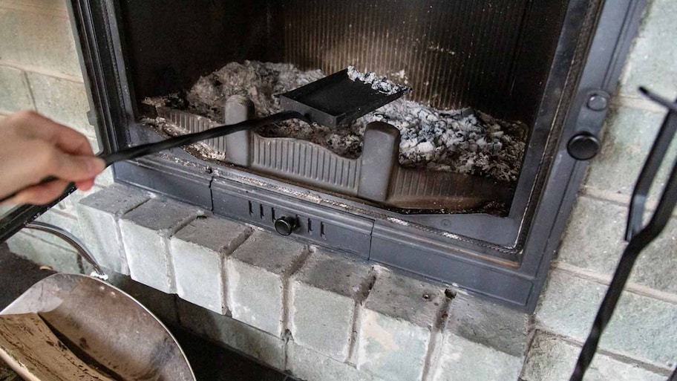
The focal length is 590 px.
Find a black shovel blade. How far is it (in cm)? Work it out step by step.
Pixel: (337, 99)
Edges: (280, 103), (408, 90)
Span in pixels = √((408 - 280)² + (103 - 90)²) = 129 px
Physical span ≈ 15.5 cm
Depth = focal length × physical span / span in pixels = 590 × 15.5 / 129 = 70.9 cm
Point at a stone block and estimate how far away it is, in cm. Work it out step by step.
Pixel: (326, 303)
Edges: (318, 351), (334, 255)
Span in pixels = √((334 - 318)² + (351 - 255)²) = 97 px
Physical span ≈ 11.5 cm
Depth = focal length × physical span / span in pixels = 590 × 11.5 / 97 = 69.9 cm
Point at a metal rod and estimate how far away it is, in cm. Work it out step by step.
Pixel: (70, 242)
Edges: (33, 221), (106, 275)
Span in pixels = √((106 - 33)² + (275 - 221)²) = 91 px
Physical span ≈ 12.6 cm
Depth = focal length × physical span / span in pixels = 590 × 12.6 / 91 = 81.7 cm
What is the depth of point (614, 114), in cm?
54.8
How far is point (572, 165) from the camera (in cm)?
56.7
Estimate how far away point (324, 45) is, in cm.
87.6
